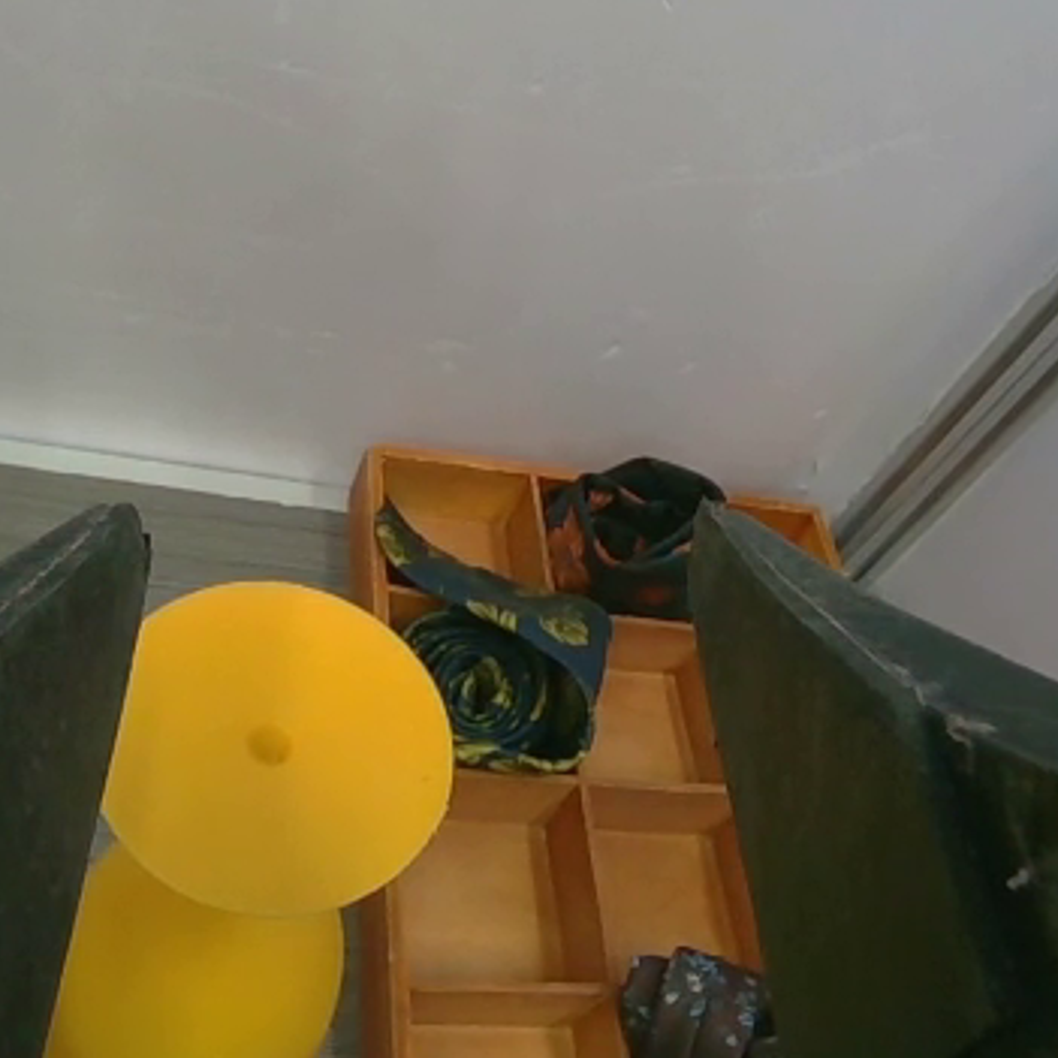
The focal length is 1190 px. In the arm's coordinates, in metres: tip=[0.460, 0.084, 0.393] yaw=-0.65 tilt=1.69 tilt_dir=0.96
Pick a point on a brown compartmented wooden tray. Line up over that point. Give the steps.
Brown compartmented wooden tray: pixel (501, 941)
Spot straight below the gripper: (258, 890)
Error right in the picture ≈ 0.139 m
Error up in the picture ≈ 0.105 m (measured parallel to the ground, though from here the point appears below the landing spot)
Picture right, in the arm's axes = (cos(yaw), sin(yaw)) = (cos(-0.65), sin(-0.65)) = (0.796, -0.605)
Picture up, in the arm's axes = (-sin(yaw), cos(yaw)) = (0.605, 0.796)
Move = error right × picture right + error up × picture up = 0.139 × (0.796, -0.605) + 0.105 × (0.605, 0.796) = (0.174, -0.001) m
Target = tip + move = (0.460, 0.084) + (0.174, -0.001) = (0.634, 0.083) m
Length of the move = √(0.174² + (-0.001)²) = 0.174 m
Already lined up (within 0.02 m)? 0.174 ≥ 0.02, so no
